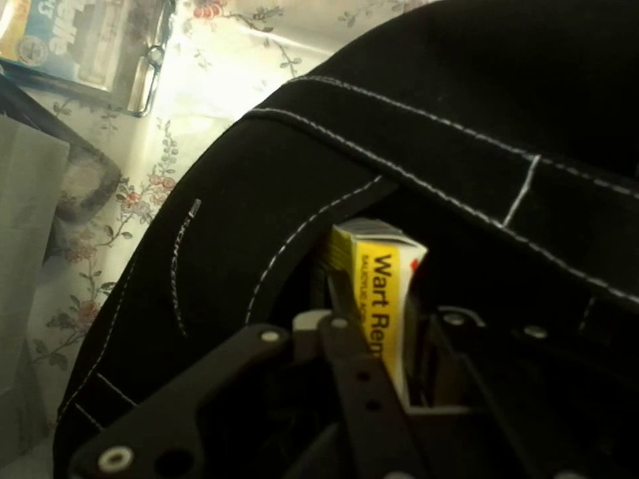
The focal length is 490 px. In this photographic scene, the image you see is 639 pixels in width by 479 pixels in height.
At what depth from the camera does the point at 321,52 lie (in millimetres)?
396

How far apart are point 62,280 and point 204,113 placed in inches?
6.89

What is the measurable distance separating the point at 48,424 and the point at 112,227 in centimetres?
16.8

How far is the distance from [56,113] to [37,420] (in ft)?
0.79

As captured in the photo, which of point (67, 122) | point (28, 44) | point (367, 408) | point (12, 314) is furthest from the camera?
point (67, 122)

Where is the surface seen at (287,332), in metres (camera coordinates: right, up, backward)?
(-0.008, -0.023, -0.121)

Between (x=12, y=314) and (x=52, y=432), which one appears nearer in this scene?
(x=12, y=314)

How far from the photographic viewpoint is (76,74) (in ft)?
1.09

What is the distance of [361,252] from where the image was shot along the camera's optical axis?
152 mm

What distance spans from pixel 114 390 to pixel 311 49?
0.975ft

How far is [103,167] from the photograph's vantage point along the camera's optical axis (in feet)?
1.22

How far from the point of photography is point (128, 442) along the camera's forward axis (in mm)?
83

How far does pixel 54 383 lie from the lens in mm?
378

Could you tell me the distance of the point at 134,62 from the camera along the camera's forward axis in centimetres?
35.9

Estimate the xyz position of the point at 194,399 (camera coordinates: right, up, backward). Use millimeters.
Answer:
(-25, -32, -94)

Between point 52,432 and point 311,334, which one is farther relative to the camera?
point 52,432

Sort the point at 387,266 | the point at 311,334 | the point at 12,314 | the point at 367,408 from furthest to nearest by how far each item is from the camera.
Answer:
the point at 12,314, the point at 387,266, the point at 311,334, the point at 367,408

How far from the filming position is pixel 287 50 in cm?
39.4

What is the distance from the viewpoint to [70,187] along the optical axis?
1.201ft

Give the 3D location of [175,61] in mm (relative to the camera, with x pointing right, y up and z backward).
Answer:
(-115, 142, -383)

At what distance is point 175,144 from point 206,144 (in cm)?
2.4
